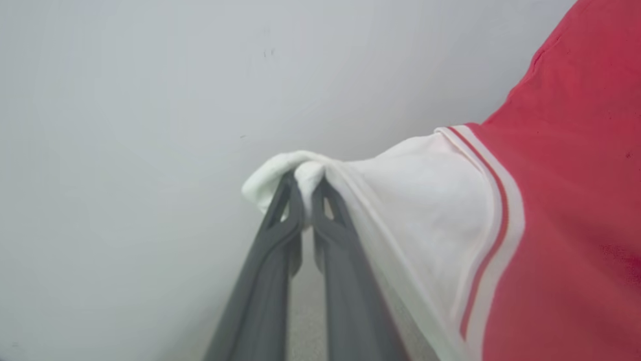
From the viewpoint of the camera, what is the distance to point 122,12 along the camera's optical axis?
313mm

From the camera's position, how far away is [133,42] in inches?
12.87

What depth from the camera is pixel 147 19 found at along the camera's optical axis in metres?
0.321

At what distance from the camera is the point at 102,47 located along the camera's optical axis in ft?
1.054

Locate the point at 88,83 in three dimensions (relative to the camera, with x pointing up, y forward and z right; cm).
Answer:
(10.5, 33.2, -25.1)

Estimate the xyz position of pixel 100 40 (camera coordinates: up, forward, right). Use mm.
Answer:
(146, 318, -231)

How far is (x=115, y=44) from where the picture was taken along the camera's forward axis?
0.323 metres

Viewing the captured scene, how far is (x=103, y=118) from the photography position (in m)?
0.351

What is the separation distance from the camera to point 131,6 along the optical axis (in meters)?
0.312

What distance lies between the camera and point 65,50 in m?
0.314

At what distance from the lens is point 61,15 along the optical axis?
0.300m
